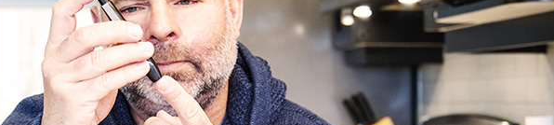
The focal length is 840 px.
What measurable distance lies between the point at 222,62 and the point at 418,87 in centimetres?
237

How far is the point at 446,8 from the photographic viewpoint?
206cm

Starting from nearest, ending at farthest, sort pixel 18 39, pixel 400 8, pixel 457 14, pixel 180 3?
pixel 180 3 < pixel 457 14 < pixel 400 8 < pixel 18 39

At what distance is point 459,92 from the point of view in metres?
3.08

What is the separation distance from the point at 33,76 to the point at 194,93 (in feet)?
22.0

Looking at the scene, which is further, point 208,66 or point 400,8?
point 400,8

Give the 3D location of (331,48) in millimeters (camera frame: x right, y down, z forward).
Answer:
(214, -53, 3370)

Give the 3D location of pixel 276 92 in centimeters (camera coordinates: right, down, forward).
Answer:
(0, 5, 134)

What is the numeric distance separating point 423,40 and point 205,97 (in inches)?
81.0

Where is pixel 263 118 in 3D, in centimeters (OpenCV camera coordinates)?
(-2, 8, 127)

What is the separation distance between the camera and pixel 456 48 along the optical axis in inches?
91.2

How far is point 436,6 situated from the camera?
85.8 inches

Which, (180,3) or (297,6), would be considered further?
(297,6)

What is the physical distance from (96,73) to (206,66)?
1.03 feet

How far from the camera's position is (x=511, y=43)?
6.66 ft

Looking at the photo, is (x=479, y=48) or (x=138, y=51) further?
(x=479, y=48)

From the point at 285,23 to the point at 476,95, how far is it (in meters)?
0.78

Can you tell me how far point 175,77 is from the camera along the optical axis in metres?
1.09

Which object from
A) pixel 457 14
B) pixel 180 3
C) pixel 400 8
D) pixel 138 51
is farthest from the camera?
pixel 400 8

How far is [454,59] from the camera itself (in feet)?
10.3

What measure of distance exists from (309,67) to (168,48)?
229cm

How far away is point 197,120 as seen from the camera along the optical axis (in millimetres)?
896

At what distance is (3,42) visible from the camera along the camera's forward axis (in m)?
7.38
